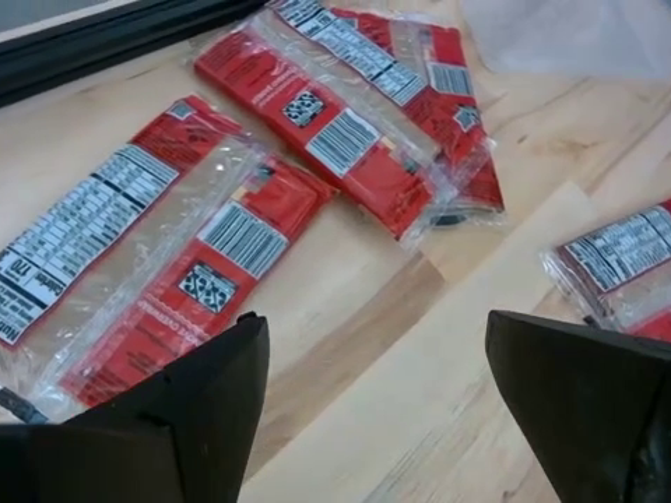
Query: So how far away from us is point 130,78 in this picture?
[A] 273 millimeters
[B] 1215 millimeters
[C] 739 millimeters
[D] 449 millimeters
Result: [A]
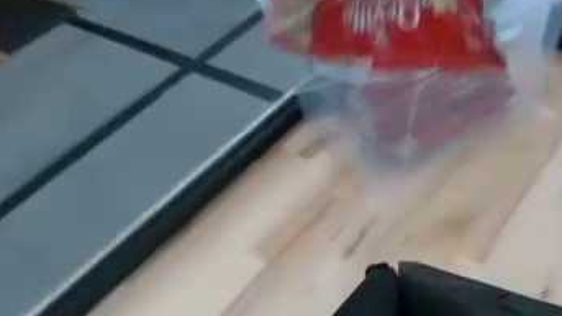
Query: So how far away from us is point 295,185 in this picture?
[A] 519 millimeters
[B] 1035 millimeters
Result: [A]
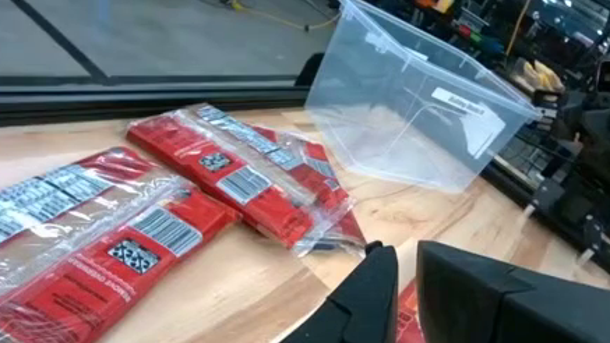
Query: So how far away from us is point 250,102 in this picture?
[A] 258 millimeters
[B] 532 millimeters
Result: [B]
